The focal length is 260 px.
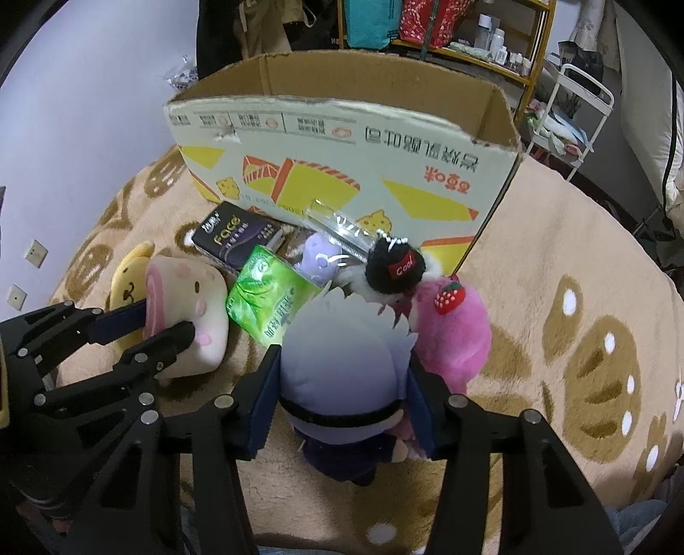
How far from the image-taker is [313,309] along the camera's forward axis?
11.3cm

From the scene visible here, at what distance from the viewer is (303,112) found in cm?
11.6

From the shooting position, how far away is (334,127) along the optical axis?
119mm

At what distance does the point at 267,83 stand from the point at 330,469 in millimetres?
354

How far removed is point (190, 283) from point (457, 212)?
165mm

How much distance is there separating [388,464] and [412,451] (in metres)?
0.018

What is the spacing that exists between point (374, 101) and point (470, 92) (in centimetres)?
9.8

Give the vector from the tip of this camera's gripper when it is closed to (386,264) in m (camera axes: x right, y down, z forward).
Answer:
(0.024, -0.047, 0.017)

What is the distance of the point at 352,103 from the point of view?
10.4cm

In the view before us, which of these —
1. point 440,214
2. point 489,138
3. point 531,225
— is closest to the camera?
point 440,214

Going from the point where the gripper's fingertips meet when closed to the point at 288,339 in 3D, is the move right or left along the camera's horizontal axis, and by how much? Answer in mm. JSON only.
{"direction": "left", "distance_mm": 23}

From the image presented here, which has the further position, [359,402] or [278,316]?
[278,316]

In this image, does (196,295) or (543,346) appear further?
(543,346)

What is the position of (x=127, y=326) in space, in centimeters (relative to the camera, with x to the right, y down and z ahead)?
(-13.8, 2.8, 12.7)

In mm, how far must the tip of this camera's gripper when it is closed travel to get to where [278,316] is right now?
49

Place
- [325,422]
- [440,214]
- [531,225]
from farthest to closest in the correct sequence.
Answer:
[531,225], [440,214], [325,422]

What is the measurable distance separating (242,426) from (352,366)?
4.7 cm

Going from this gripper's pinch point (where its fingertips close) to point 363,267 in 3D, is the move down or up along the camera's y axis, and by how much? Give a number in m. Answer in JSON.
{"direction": "up", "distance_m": 0.047}

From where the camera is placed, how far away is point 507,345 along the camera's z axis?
0.171m

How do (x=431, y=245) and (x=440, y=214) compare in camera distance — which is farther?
(x=431, y=245)

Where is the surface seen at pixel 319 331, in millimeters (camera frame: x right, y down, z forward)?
(-9, 19, 103)

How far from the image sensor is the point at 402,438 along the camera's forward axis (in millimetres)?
116

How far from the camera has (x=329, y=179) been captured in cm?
15.5

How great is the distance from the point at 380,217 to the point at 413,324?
0.238 feet

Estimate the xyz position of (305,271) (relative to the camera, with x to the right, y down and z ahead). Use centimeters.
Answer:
(-2.5, -0.8, 18.4)

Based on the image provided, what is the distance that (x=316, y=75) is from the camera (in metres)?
0.213

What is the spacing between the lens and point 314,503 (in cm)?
12.8
